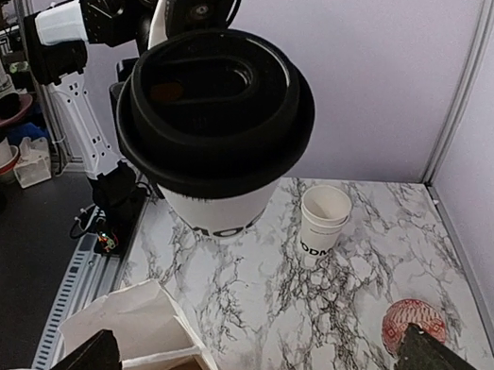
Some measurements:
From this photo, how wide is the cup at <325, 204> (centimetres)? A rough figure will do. 8 centimetres.
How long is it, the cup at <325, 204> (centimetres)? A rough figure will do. 13 centimetres.
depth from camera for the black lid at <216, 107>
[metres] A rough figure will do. 0.12 metres.
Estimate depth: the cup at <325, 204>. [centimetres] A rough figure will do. 57 centimetres.
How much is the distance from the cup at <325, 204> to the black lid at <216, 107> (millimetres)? 472 millimetres.
